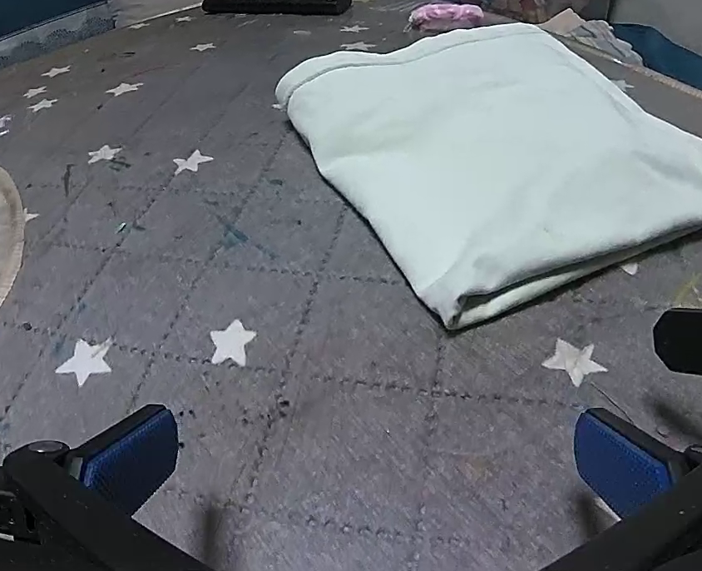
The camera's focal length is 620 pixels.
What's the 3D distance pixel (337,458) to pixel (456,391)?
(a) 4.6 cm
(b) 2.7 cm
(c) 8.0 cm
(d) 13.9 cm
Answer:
a
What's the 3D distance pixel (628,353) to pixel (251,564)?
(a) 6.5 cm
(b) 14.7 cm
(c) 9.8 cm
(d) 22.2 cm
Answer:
b
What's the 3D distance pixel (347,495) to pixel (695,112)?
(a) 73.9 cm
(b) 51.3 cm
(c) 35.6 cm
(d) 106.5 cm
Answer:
c
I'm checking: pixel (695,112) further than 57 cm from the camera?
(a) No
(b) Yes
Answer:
a
